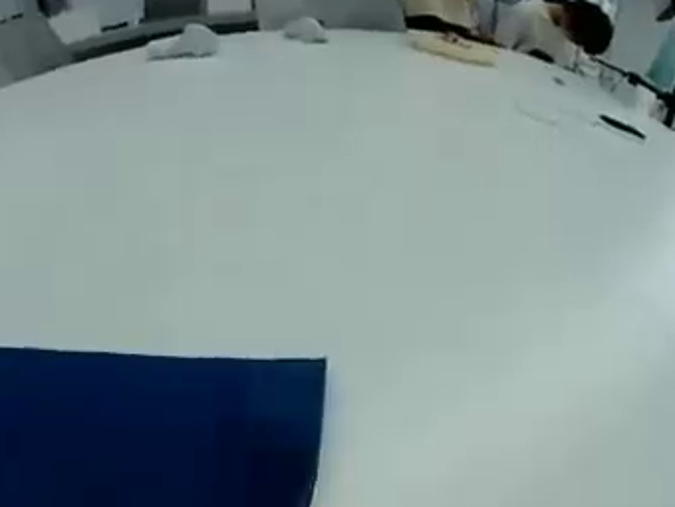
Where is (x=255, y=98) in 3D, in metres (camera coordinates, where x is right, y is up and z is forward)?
(-0.082, 0.171, 0.427)

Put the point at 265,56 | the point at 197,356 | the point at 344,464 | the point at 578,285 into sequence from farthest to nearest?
the point at 265,56
the point at 578,285
the point at 197,356
the point at 344,464

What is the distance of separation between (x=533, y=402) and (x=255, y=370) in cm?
11.7

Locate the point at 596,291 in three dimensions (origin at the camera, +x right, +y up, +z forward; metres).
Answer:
(0.161, -0.014, 0.223)

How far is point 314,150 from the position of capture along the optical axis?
0.321 metres

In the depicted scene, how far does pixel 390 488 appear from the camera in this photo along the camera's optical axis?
122mm

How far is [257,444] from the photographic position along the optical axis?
12.5 centimetres

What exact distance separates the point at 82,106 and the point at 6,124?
0.398ft

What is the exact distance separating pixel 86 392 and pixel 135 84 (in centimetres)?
49.7

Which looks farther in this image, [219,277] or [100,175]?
[100,175]

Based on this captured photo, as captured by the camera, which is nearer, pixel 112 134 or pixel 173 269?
pixel 173 269

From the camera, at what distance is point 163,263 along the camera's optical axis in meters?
0.201

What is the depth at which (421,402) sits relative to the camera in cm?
15.1

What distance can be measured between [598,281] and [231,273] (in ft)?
0.728

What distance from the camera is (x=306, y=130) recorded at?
0.354 meters

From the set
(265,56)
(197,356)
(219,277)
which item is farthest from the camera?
(265,56)

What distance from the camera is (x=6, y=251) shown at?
204 millimetres

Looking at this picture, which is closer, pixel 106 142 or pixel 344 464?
pixel 344 464

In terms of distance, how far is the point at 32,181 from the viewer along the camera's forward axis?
27.5 centimetres

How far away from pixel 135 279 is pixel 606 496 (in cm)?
23.6

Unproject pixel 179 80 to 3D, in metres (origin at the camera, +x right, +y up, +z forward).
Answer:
(-0.195, 0.239, 0.497)

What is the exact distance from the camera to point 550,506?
0.119m

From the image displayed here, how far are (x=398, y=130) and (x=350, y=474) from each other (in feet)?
1.039
